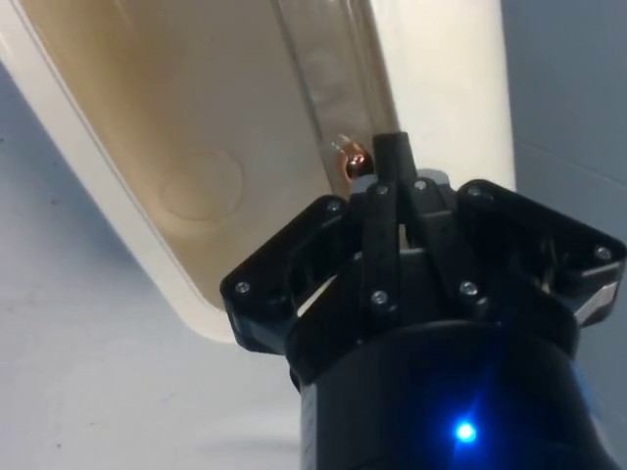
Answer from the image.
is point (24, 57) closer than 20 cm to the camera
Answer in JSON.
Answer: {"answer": false}
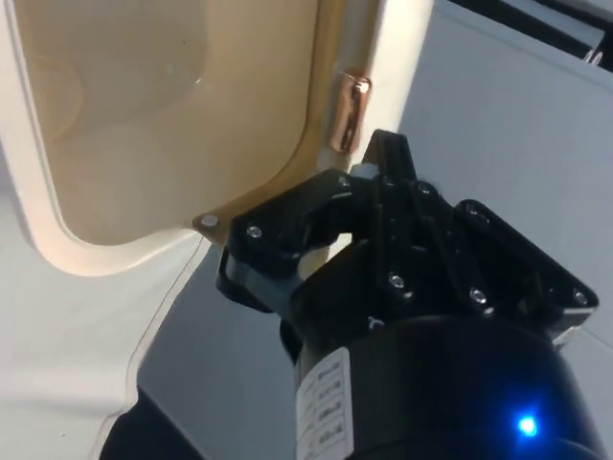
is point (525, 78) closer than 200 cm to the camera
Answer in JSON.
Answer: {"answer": true}
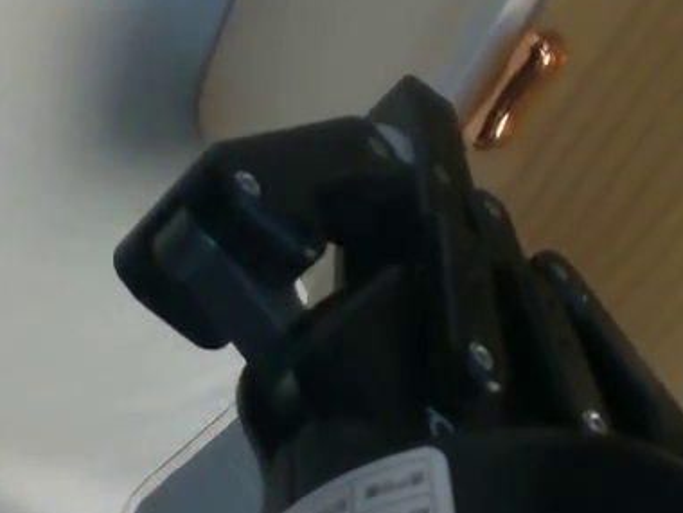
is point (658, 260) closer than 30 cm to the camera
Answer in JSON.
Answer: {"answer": false}
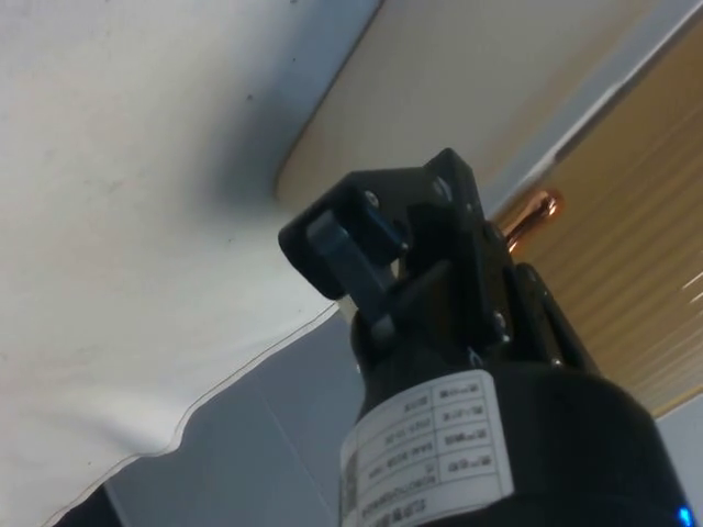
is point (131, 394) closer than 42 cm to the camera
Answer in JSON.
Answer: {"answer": false}
